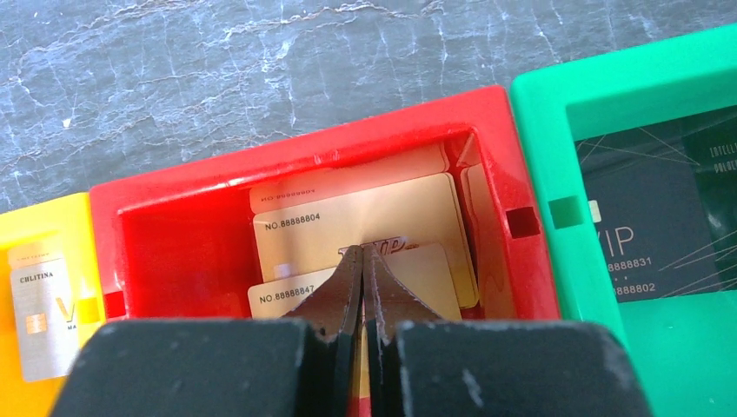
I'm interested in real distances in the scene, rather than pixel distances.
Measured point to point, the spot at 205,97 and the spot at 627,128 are one hundred eighty-nine millimetres apart.
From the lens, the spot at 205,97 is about one hundred ninety-one millimetres away.
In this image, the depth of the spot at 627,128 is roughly one hundred thirty-nine millimetres.
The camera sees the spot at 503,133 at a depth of ninety-two millimetres.
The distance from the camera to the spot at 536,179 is ninety millimetres.
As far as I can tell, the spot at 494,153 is ninety-two millimetres from the camera.
